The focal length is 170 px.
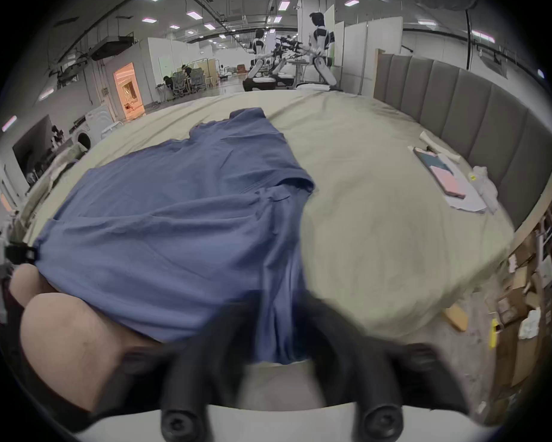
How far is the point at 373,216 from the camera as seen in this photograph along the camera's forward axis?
0.173m

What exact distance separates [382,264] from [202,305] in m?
0.156

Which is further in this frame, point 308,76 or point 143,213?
point 308,76

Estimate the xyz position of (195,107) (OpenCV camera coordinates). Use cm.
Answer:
(-37.2, -51.9, 61.2)

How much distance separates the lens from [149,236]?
0.441ft

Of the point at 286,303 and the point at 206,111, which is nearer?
the point at 286,303

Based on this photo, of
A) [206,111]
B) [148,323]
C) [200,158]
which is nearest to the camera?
[148,323]

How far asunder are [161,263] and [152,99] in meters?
8.154

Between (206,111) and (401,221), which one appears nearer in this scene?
(401,221)

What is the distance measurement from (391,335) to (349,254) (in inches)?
3.46

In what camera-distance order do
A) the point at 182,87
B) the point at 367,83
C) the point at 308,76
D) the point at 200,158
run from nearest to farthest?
the point at 200,158 < the point at 367,83 < the point at 308,76 < the point at 182,87

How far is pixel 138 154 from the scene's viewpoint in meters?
0.294

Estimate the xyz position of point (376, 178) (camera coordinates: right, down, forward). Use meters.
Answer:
(0.151, -0.064, 0.222)

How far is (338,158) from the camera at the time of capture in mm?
254

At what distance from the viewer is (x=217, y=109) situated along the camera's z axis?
0.505 m

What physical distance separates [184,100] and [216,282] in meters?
6.199

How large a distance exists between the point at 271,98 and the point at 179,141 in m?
0.470

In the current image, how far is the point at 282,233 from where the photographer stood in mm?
133

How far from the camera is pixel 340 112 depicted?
1.479 ft

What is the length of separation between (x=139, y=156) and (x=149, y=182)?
0.572 ft

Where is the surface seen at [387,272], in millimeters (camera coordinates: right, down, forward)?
(102, 47, 130)

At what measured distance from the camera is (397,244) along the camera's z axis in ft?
0.486

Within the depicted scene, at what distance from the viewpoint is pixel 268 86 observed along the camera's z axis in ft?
9.630
